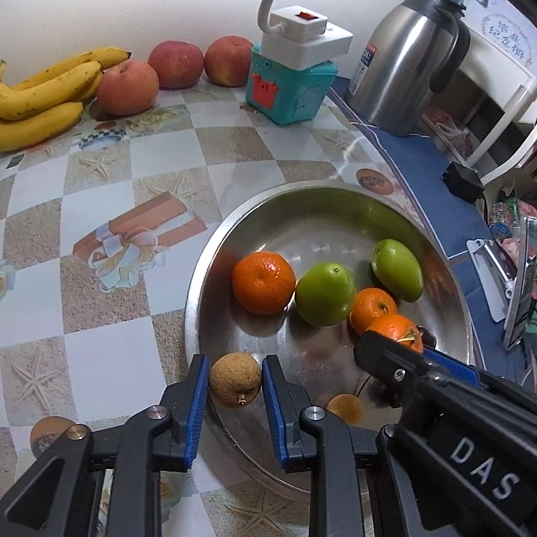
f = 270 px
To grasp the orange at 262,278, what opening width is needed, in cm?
Approx. 3.8 cm
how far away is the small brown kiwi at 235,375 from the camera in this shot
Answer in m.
Approx. 0.110 m
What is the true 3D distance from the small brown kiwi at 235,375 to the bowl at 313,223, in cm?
Approx. 14.1 cm
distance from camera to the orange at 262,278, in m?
Approx. 0.152 m
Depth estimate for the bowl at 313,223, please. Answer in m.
Approx. 0.199 m
